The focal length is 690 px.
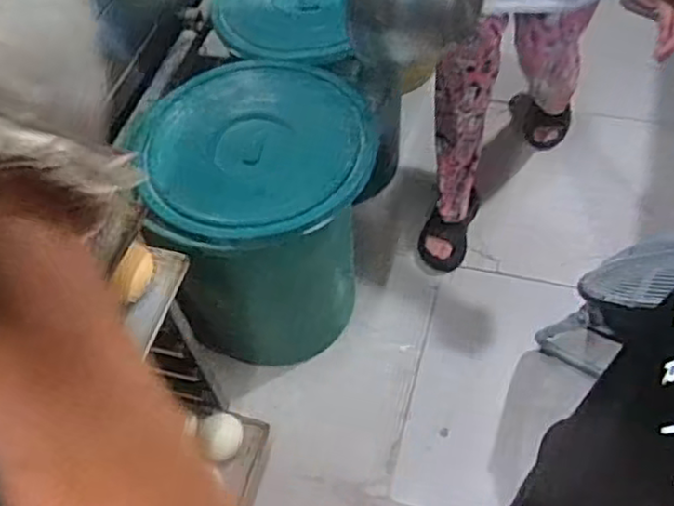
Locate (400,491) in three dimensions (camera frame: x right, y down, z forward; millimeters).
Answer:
(126, 476, 1377)

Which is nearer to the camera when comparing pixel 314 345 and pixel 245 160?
pixel 245 160

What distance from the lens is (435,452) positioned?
1.429 meters

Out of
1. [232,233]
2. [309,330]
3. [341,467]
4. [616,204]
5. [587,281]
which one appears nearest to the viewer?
[232,233]

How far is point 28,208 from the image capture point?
17.4 cm

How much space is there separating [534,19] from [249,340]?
2.824ft

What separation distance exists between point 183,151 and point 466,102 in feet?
1.831

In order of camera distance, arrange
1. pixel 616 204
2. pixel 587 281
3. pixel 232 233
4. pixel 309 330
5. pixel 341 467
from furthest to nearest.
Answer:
1. pixel 616 204
2. pixel 309 330
3. pixel 341 467
4. pixel 587 281
5. pixel 232 233

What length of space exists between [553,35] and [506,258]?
0.533m

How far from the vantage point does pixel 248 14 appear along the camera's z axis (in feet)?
4.734

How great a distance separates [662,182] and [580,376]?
625 mm

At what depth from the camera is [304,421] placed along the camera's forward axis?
145.3 centimetres

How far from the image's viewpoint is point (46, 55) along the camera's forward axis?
0.183 m

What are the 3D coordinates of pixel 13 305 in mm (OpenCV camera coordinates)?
(-80, 13, 171)

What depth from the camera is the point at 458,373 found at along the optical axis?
4.969 feet

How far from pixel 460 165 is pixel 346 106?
1.060 feet

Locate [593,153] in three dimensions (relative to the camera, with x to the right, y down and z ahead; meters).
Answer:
(0.664, -0.259, 1.784)

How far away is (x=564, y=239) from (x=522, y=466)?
1.819 ft

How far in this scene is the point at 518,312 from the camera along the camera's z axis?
1.556m

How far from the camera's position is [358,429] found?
1457mm

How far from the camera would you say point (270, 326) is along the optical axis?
1516 millimetres

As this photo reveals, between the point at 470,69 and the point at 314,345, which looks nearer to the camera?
the point at 470,69
